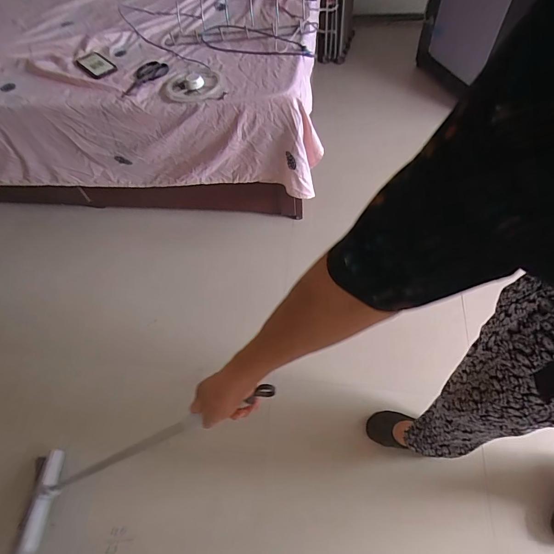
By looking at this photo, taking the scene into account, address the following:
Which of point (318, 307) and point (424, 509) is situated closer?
point (318, 307)

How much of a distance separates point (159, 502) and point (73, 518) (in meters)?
0.212

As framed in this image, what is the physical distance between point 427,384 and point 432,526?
334 mm

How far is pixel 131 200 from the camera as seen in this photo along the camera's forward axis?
1.313 meters

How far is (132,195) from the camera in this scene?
1.295 metres

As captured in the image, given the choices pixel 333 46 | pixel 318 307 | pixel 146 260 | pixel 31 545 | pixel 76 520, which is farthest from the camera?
pixel 333 46

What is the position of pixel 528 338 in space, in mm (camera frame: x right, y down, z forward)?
(316, 77, 461)

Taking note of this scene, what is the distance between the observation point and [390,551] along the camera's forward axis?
2.855 ft

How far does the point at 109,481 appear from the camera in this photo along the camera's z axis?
3.204 ft

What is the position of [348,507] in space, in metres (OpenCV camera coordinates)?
(0.179, 0.580, 0.924)

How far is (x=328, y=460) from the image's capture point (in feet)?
3.232

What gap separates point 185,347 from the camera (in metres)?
1.200

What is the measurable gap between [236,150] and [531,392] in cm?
91.9

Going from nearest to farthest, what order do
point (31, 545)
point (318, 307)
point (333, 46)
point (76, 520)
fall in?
point (318, 307) < point (31, 545) < point (76, 520) < point (333, 46)

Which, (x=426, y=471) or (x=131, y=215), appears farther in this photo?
(x=131, y=215)

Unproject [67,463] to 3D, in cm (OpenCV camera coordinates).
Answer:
(-56.6, 50.4, 99.2)

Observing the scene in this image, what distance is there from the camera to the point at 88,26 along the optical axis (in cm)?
107.7

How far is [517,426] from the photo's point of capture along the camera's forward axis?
0.600 m

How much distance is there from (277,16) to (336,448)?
1.239 m

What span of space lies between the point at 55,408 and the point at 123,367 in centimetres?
19.9

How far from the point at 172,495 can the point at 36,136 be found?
1084 millimetres

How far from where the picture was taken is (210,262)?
4.258ft

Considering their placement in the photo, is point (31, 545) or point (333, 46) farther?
point (333, 46)
